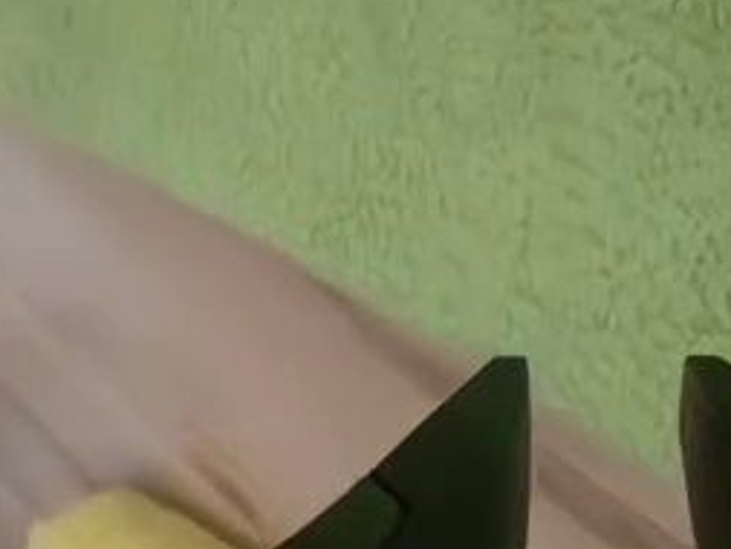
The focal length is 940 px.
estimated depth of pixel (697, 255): 0.165 meters
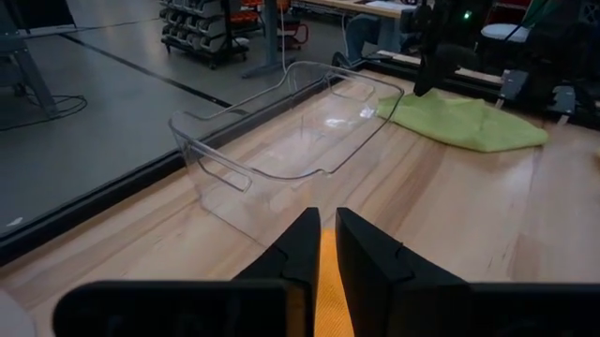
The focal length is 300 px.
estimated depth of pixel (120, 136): 2.048 meters
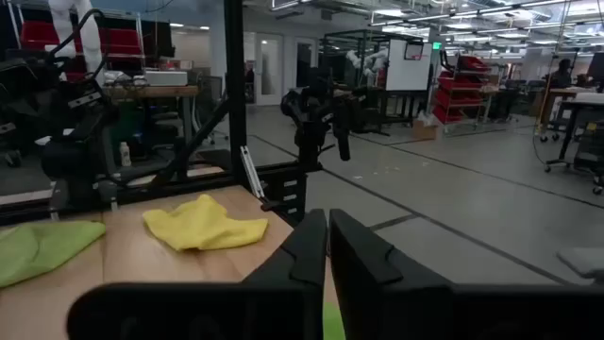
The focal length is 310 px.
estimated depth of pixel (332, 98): 0.822 meters
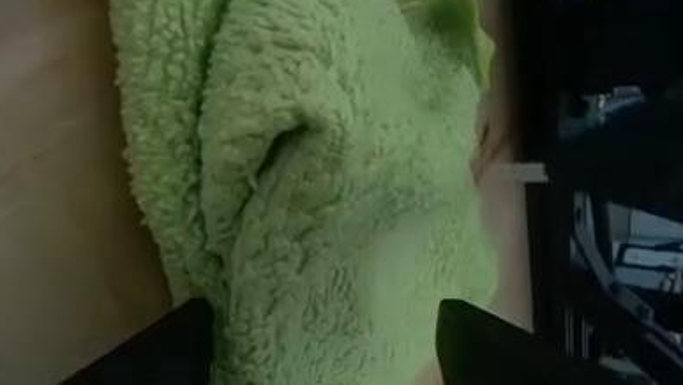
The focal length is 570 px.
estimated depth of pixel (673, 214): 0.206 meters
